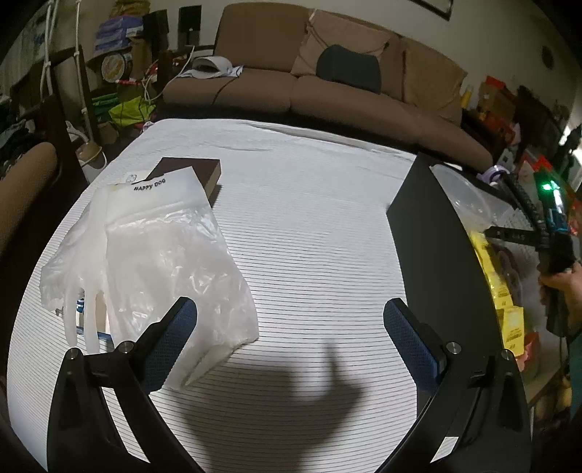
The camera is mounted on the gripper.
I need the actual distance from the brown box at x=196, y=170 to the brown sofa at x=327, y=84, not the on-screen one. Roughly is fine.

100 centimetres

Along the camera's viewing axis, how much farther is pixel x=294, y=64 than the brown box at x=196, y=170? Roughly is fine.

77 centimetres

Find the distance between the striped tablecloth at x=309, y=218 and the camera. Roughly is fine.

30 centimetres

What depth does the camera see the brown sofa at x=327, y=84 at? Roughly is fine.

93 centimetres

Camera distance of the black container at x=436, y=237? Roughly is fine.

20 centimetres

